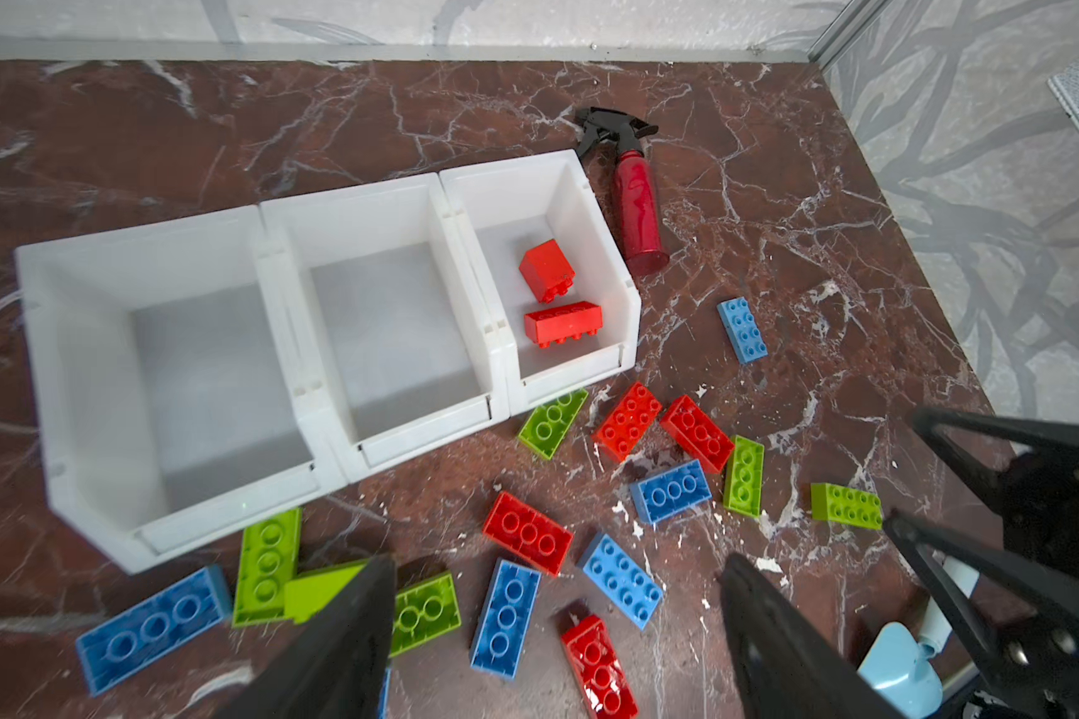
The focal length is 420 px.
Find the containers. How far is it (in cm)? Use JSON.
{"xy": [375, 205], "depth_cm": 31.4}
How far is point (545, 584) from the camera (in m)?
0.334
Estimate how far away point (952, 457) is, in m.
0.262
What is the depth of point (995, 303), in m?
0.563
